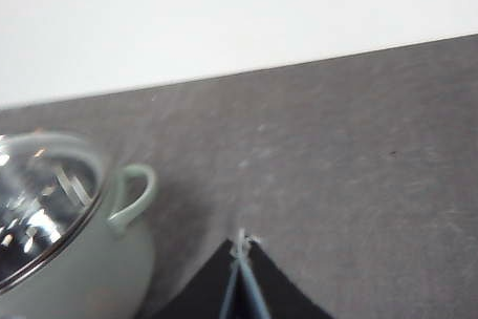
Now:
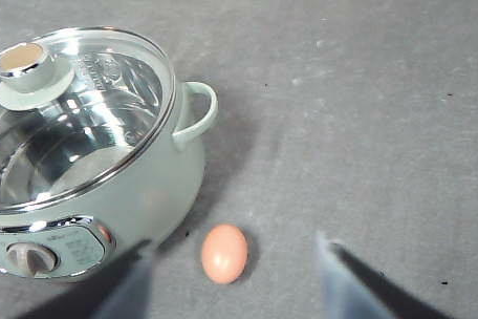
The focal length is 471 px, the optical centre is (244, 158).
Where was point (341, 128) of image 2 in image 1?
[293, 200]
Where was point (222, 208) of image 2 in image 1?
hidden
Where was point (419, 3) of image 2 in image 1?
[348, 82]
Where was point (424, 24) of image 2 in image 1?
[356, 98]
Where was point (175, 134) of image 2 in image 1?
[111, 218]
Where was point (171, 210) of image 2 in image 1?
[116, 307]
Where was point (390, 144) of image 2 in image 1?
[345, 206]
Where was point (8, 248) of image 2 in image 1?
out of view
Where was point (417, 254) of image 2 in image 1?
[394, 312]
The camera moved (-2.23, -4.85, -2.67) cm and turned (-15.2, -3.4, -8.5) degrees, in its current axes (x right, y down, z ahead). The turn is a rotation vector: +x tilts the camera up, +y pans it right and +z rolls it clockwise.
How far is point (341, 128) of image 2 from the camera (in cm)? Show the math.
In image 1: (293, 200)
Lens distortion: small
Corrected for the turn = (293, 200) rotated by (15.2, 3.4, 8.5) degrees = (325, 83)
Disparity in y = 83 - 128 = -45 px
Pixels from centre = 83 - 158 = -75 px
Depth = (focal length × move down - pixels from centre × move ahead) / disparity = (471 × (-4.85) - (-75) × (-2.67)) / (-45) = (-2284.35 - 200.25) / (-45) = -2484.6 / (-45) = 55.2 cm
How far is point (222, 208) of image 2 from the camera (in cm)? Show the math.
In image 1: hidden, so can't triangulate
Depth by eye ≈ 50.1 cm
